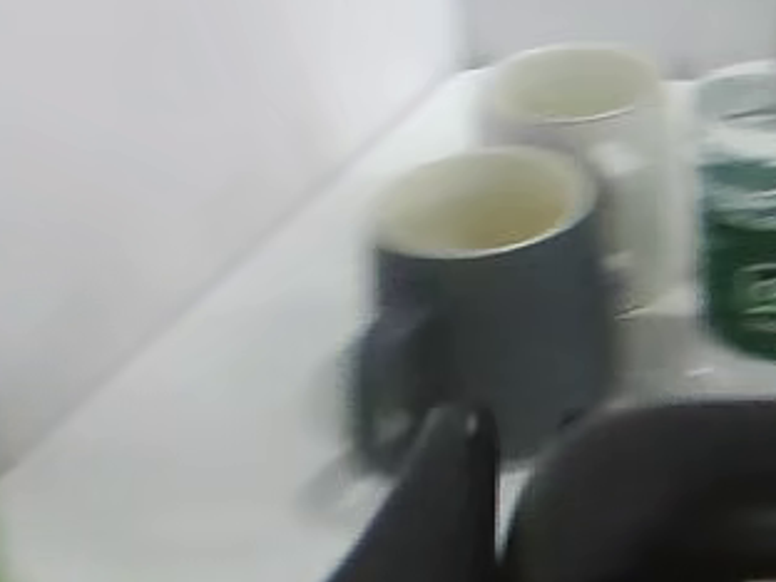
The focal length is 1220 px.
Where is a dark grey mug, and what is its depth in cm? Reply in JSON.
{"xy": [491, 322], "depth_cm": 39.6}
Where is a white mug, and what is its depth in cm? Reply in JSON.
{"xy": [608, 135], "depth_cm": 47.2}
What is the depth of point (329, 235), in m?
0.595
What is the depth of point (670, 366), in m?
0.467
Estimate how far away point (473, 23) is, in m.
0.778
